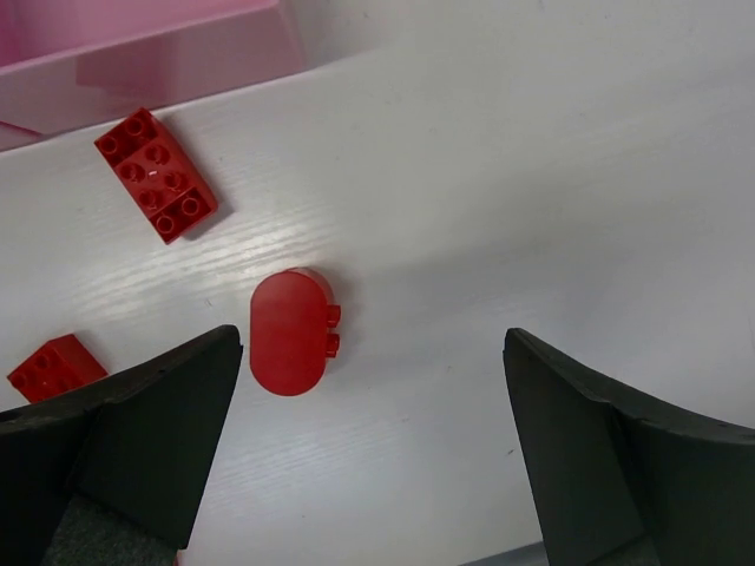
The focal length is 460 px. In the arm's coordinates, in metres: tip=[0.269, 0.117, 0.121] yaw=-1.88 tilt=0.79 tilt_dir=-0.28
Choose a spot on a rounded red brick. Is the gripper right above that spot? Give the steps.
Rounded red brick: pixel (289, 330)
Where the gripper would land: (384, 299)
Error right in the picture ≈ -0.044 m
Error up in the picture ≈ -0.012 m
Picture right, in the arm's axes = (cos(yaw), sin(yaw)) = (cos(-1.88), sin(-1.88)) = (-0.304, -0.953)
Picture up, in the arm's axes = (-sin(yaw), cos(yaw)) = (0.953, -0.304)
Move = error right · picture right + error up · picture up = -0.044 · (-0.304, -0.953) + (-0.012) · (0.953, -0.304) = (0.002, 0.046) m
Goal = tip + move = (0.269, 0.117) + (0.002, 0.046) = (0.271, 0.163) m
Distance to move = √(0.002² + 0.046²) = 0.046 m
Lined up (within 0.02 m)? 0.046 ≥ 0.02, so no
